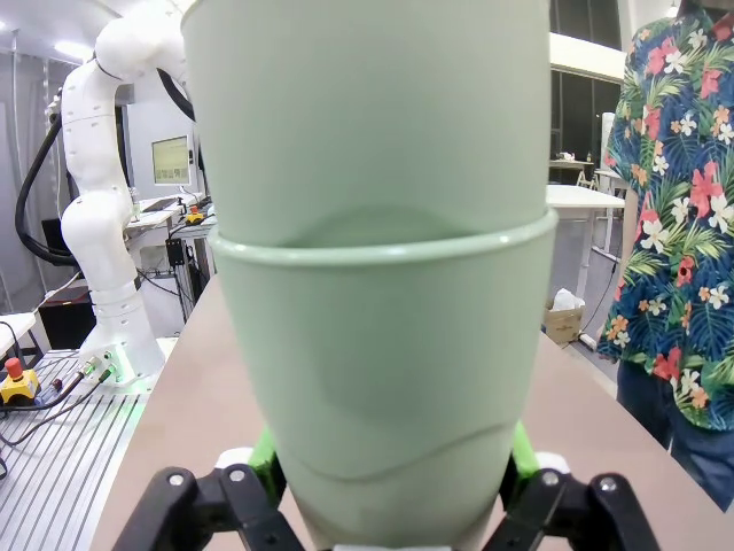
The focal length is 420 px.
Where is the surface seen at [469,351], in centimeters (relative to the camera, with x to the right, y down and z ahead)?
(1.7, 1.0, 6.5)

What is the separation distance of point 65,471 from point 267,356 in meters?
0.72

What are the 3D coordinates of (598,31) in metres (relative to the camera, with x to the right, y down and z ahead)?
(3.564, -3.982, 4.685)

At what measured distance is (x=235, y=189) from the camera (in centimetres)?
6.0

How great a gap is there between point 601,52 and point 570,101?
1.04 metres

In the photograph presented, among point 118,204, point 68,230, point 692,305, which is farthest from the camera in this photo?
point 118,204

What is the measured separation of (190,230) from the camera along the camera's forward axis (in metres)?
2.15

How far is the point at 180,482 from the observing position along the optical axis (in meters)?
0.08

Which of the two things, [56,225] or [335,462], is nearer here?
[335,462]

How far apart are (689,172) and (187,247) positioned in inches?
95.69

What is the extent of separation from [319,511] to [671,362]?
2.115 feet

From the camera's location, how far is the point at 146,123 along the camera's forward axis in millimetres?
4604

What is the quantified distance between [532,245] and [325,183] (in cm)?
3.5

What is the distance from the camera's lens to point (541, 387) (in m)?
0.49

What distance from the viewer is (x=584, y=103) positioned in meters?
5.34

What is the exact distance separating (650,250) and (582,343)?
6.761 feet

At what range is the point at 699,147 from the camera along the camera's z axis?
42.6cm

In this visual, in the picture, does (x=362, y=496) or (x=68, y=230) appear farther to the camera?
(x=68, y=230)

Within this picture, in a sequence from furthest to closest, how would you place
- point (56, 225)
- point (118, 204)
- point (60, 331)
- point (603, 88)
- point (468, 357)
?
point (603, 88)
point (56, 225)
point (60, 331)
point (118, 204)
point (468, 357)

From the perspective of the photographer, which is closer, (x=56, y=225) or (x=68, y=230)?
(x=68, y=230)

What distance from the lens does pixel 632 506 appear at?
71mm

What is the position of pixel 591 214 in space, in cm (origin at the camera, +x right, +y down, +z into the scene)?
(114.3, -39.0, 184.1)

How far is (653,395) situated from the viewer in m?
0.61
